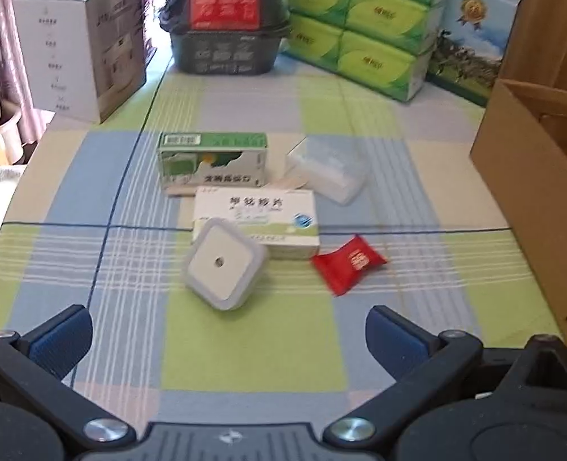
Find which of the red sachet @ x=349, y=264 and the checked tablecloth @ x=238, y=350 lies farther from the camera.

The red sachet

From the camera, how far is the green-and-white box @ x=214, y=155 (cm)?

43.1 centimeters

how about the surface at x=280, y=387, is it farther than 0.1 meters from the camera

Yes

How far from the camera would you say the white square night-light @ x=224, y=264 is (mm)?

348 millimeters

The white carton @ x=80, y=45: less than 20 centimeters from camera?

No

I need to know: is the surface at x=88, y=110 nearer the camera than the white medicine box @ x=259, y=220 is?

No

